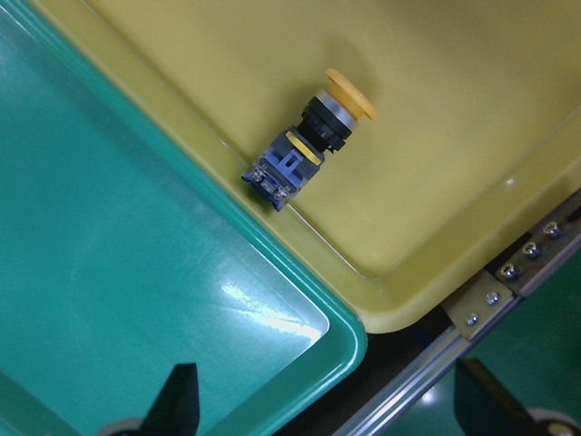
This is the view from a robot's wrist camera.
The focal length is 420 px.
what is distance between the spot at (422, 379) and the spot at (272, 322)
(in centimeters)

Just about 10.3cm.

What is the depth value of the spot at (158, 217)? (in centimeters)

Its depth is about 27.0cm.

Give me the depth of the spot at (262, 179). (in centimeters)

Its depth is about 23.2cm.

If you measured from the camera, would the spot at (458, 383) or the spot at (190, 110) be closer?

The spot at (458, 383) is closest.

